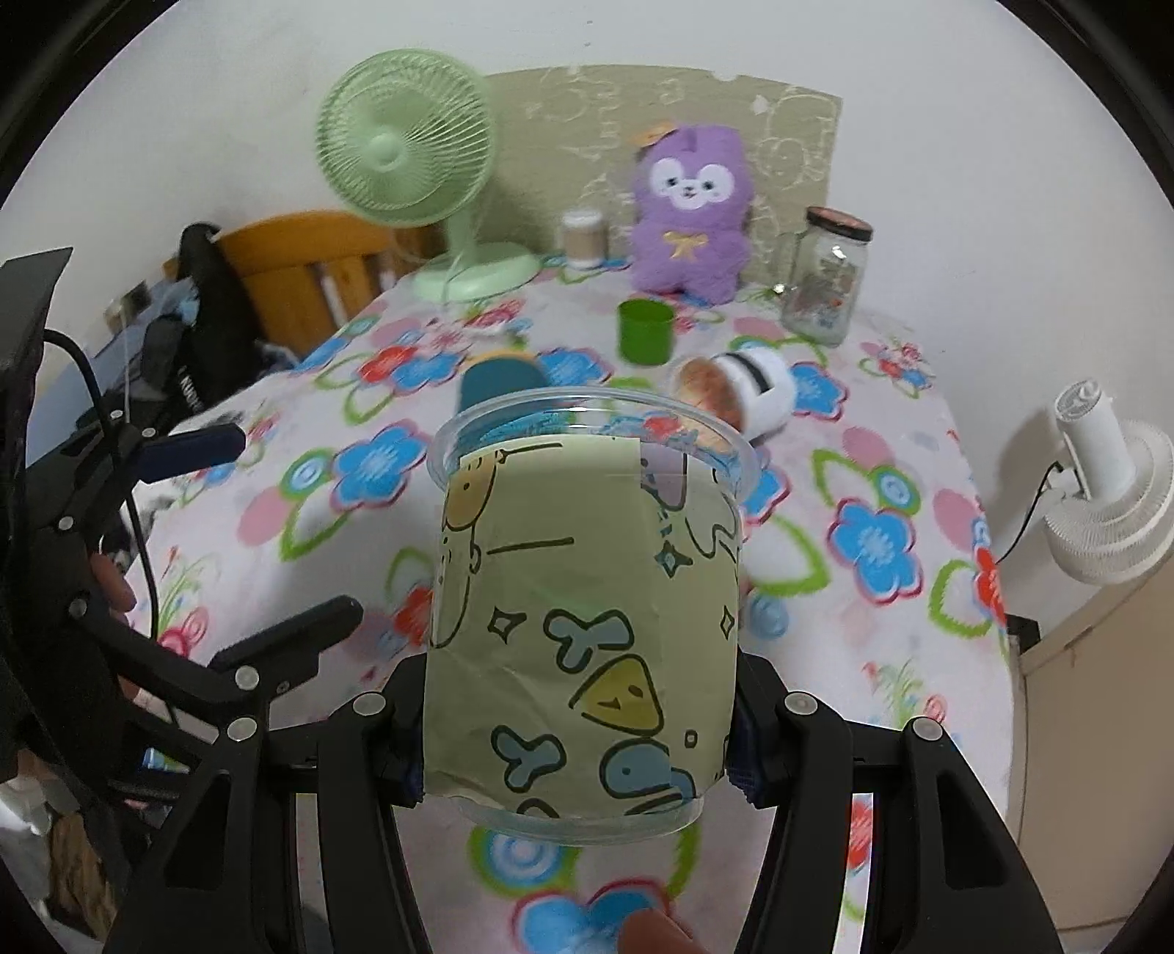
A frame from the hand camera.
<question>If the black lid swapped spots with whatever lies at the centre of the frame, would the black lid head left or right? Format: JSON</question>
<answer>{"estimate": "left"}</answer>
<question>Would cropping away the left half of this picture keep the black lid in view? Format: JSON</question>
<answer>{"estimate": "yes"}</answer>
